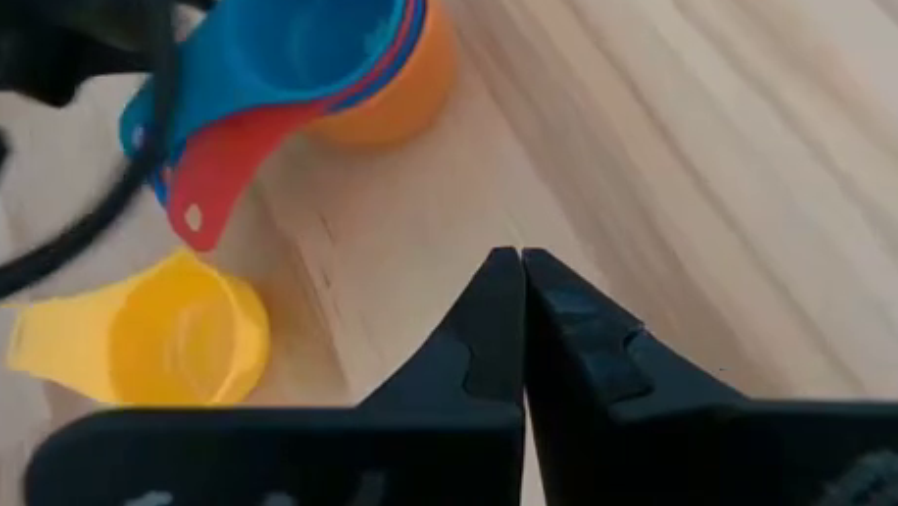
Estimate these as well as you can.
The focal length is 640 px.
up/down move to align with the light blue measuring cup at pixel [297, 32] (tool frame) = Up 0.013 meters.
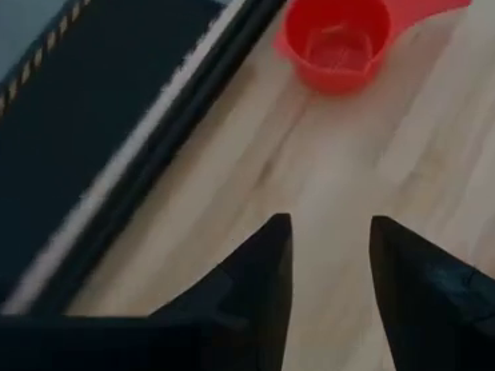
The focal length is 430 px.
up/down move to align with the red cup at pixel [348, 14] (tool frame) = Up 0.051 meters.
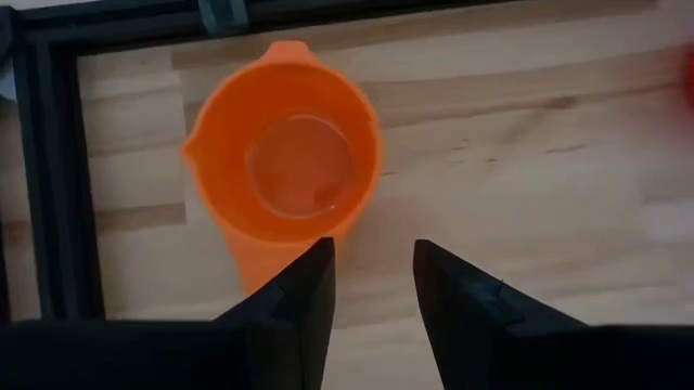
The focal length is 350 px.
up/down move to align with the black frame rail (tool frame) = Up 0.075 meters.
